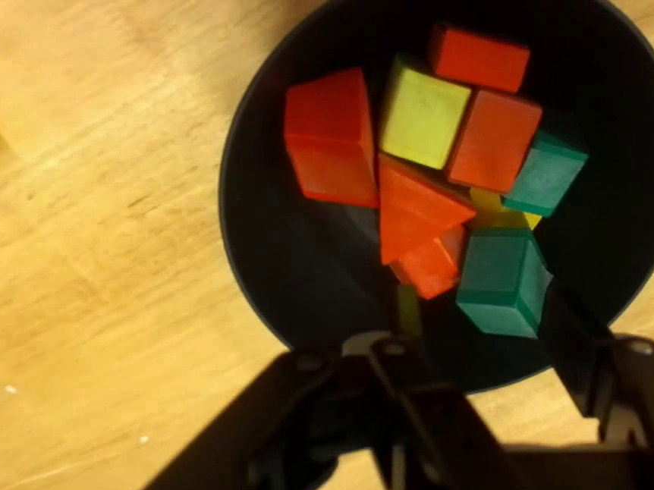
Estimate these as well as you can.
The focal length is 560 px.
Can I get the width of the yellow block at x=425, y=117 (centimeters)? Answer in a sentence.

Side to side, the width of the yellow block at x=425, y=117 is about 2.9 cm.

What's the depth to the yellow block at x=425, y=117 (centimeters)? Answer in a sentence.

The camera is separated from the yellow block at x=425, y=117 by 20.7 cm.

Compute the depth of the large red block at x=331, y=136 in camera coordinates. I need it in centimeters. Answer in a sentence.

Looking through the camera, the large red block at x=331, y=136 is about 20.2 cm away.

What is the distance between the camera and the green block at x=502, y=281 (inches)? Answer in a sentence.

The camera sees the green block at x=502, y=281 at a depth of 8.8 in.

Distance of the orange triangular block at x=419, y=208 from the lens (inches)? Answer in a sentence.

The orange triangular block at x=419, y=208 sits 8.9 in from the camera.

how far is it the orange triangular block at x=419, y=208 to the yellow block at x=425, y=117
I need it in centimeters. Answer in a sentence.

As the crow flies, the orange triangular block at x=419, y=208 to the yellow block at x=425, y=117 is 3.7 cm.

